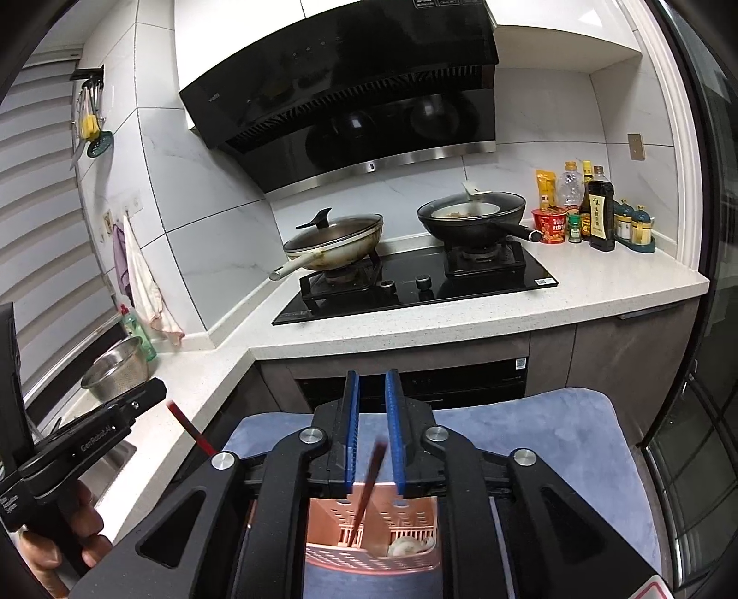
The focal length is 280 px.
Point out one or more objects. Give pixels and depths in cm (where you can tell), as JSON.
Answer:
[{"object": "dark red chopstick", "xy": [371, 478]}, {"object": "pink slotted utensil holder", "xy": [369, 560]}, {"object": "lidded wok", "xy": [334, 242], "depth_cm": 74.0}, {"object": "black hob", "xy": [414, 290], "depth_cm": 72.9}, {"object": "black pan", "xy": [471, 214]}, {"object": "blue cloth", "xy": [554, 437], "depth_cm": 32.0}]

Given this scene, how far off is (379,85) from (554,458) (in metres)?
0.93

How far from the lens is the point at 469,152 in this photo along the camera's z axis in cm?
83.4

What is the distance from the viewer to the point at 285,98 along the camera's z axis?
1.980ft

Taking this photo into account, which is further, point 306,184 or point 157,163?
point 306,184

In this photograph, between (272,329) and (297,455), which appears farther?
(272,329)

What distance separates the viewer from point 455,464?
0.211ft

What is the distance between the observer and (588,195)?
65.8 cm

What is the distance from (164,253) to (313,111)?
23.50 inches

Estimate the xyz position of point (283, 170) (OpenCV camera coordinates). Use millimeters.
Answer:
(-319, -506, 919)

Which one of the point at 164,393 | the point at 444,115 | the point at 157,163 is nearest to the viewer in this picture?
the point at 164,393

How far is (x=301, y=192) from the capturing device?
1.06 meters

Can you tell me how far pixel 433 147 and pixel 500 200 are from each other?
0.987 ft

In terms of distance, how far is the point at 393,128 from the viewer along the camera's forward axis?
0.78 metres

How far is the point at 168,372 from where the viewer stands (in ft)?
2.17

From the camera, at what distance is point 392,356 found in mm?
628

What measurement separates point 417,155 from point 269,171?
53.6cm

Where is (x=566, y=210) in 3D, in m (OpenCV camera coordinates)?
(0.678, -0.344, 0.779)
